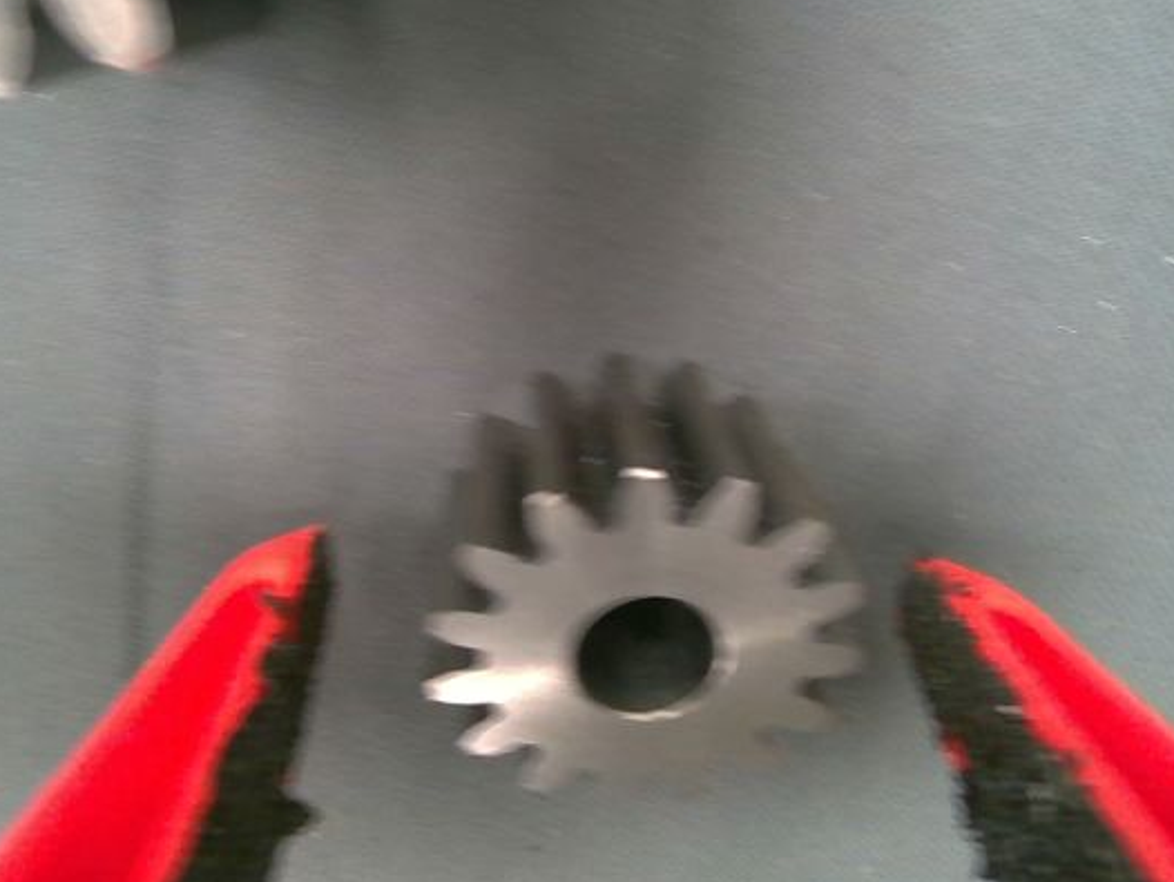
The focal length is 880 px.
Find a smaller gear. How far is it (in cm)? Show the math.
Location: (648, 637)
Edges: (610, 363), (659, 773)
Size in pixels = √((659 - 610)² + (773 - 363)²) = 413 px
Physical size ≈ 4.5 cm
Depth = focal length × physical size / size in pixels = 880 × 4.5 / 413 = 9.6 cm
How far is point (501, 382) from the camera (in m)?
0.101
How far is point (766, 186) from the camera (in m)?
0.092
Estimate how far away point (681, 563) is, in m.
0.081
